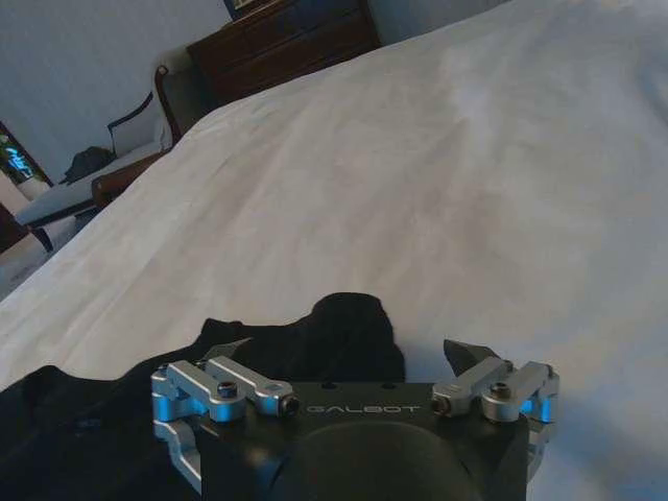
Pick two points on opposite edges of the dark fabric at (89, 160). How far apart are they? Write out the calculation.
Actual span ≈ 38.5 cm
Edge pixels: (66, 172), (109, 151)
Span in pixels = √((109 - 66)² + (172 - 151)²) = 48 px
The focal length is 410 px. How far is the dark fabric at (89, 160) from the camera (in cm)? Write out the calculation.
Depth = focal length · actual span / span in pixels = 410 · 38.5 / 48 = 328.9 cm
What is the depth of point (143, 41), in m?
3.042
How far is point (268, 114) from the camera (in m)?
0.912
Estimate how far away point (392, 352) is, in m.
0.215
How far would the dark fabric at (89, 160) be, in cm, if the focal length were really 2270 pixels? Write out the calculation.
Depth = focal length · actual span / span in pixels = 2270 · 38.5 / 48 = 1820.7 cm
